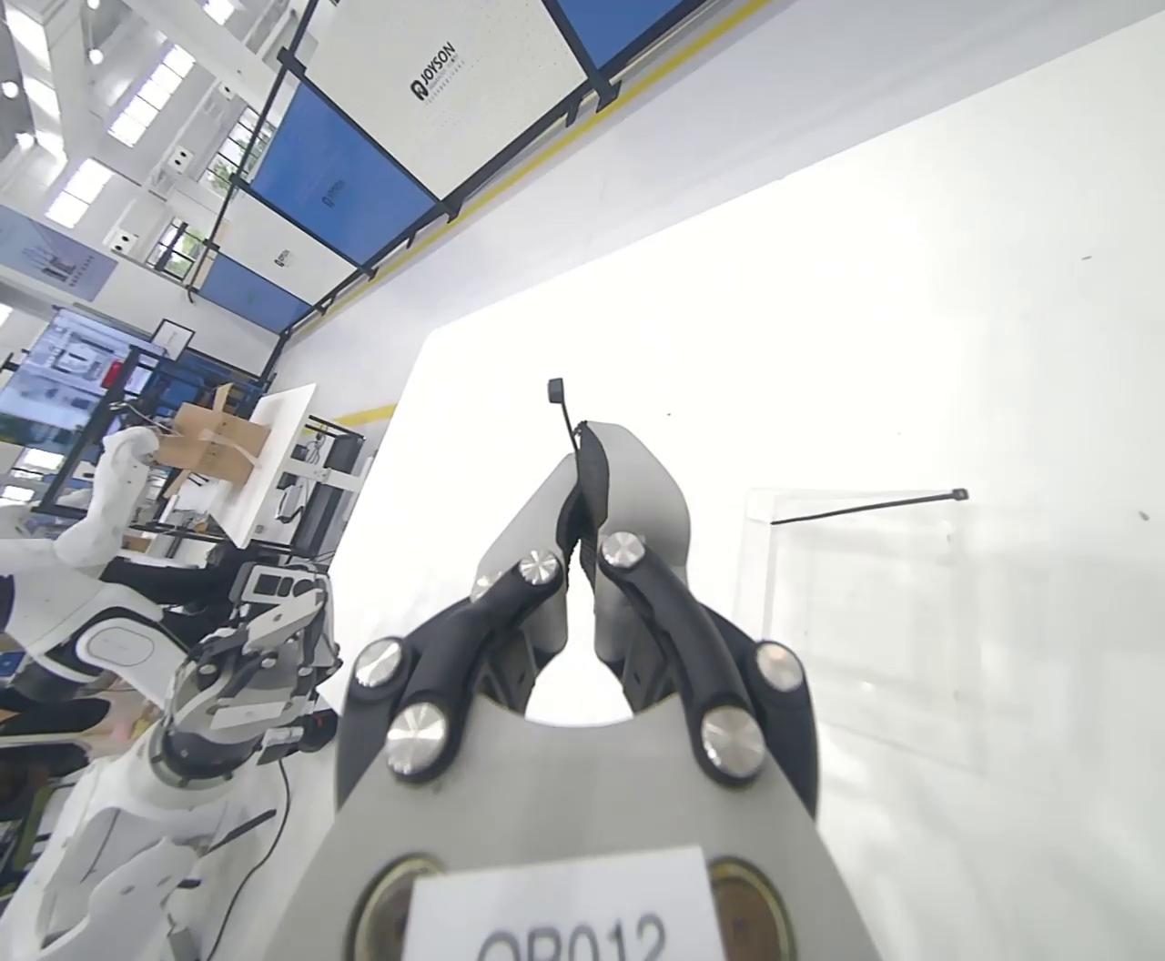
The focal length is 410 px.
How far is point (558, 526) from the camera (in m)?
0.097
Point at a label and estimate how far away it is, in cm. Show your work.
Position in the image: (561, 895)
Opposite edges: (410, 903), (714, 903)
Size in pixels = 714 − 410 = 304 px
Real size ≈ 3.3 cm
Depth = focal length × real size ÷ size in pixels = 410 × 3.3 ÷ 304 = 4.5 cm
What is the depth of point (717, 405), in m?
0.320
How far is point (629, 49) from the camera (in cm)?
184.4
